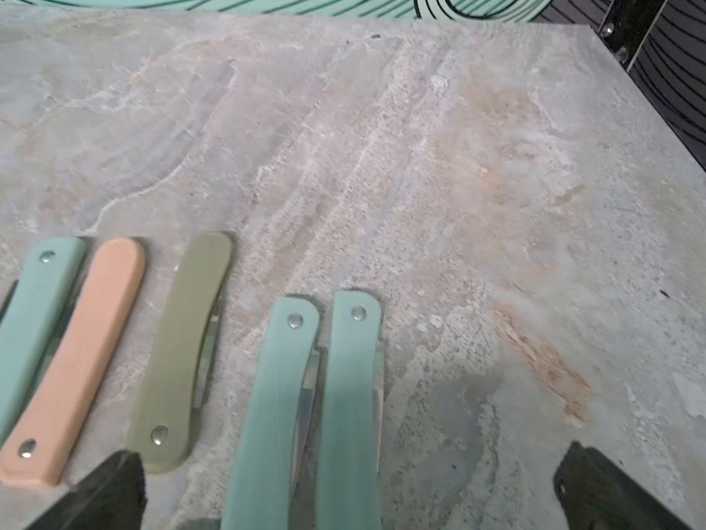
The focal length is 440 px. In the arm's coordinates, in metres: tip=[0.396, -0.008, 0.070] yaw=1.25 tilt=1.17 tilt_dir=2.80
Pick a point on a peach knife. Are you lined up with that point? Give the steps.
Peach knife: pixel (34, 453)
Where the gripper would land if lowered vertically: (331, 523)
Error right in the picture ~ -0.101 m
Error up in the picture ~ 0.017 m
Picture right, in the arm's axes = (cos(yaw), sin(yaw)) = (cos(1.25), sin(1.25)) = (0.315, 0.949)
Picture up, in the arm's axes = (-sin(yaw), cos(yaw)) = (-0.949, 0.315)
Move = error right * picture right + error up * picture up = -0.101 * (0.315, 0.949) + 0.017 * (-0.949, 0.315) = (-0.048, -0.090) m
New position = tip + move = (0.396, -0.008) + (-0.048, -0.090) = (0.348, -0.098) m
Distance to move = sqrt((-0.048)**2 + (-0.090)**2) = 0.102 m
Lined up (within 0.02 m)? 0.102 >= 0.02, so no
